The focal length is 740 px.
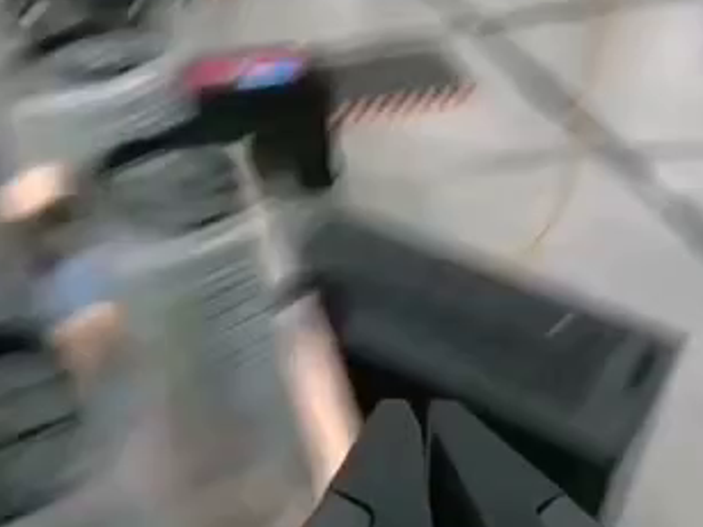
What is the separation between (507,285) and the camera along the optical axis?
3.393 feet

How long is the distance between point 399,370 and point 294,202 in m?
1.340

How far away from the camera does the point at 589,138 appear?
2499 millimetres

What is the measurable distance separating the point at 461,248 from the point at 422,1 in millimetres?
1841

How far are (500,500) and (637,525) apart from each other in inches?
58.77

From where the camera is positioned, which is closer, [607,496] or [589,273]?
[607,496]

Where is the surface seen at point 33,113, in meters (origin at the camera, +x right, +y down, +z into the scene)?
(-0.115, -0.054, 0.269)

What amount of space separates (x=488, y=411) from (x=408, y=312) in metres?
0.193

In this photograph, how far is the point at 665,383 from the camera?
0.893 metres

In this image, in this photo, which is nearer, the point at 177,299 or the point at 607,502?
the point at 177,299

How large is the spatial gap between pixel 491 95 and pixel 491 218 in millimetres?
790

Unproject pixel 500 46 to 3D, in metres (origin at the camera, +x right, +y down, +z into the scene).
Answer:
(0.619, -0.894, 3.119)

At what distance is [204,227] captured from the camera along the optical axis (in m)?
0.203

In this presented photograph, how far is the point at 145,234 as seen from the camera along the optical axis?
0.200 metres

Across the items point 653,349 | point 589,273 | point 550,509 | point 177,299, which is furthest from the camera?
point 589,273

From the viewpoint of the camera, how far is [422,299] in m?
1.026

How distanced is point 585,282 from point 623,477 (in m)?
1.145

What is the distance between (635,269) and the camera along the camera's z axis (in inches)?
77.58

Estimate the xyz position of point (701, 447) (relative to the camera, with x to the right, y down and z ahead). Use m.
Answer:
(0.733, 0.386, 1.514)

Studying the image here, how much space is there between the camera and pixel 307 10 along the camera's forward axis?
3.437 meters

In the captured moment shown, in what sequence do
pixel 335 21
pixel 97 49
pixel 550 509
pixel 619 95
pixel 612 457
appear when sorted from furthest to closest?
pixel 335 21 → pixel 619 95 → pixel 612 457 → pixel 97 49 → pixel 550 509

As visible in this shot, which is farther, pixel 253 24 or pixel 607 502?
pixel 253 24

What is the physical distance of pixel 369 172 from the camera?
2.387m
